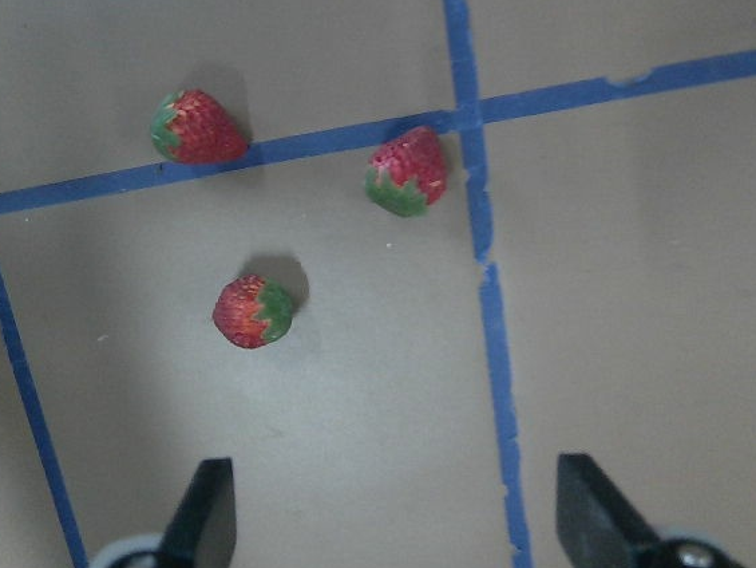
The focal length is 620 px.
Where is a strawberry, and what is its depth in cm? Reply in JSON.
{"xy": [193, 131], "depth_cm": 24.5}
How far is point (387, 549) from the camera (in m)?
0.310
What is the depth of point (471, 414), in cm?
28.6
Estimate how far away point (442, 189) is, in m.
0.242
